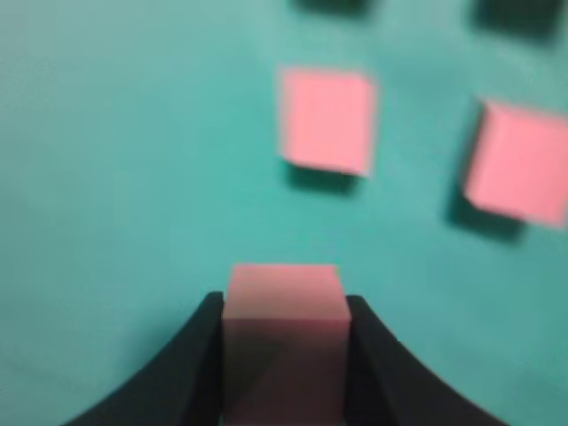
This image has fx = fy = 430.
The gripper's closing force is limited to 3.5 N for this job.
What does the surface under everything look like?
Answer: It is a plain, smooth teal or blue-green surface.
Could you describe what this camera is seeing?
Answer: A dark gripper at the bottom of the view has a pinkish-red block between its fingers. Two more pink blocks rest on a teal surface ahead of it, and two dark shapes are partly visible along the top edge. The picture is rather blurry.
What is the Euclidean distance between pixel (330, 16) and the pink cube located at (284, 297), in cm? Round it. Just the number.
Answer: 11
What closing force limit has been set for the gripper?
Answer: 3.5 N
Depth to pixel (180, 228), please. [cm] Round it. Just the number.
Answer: 22
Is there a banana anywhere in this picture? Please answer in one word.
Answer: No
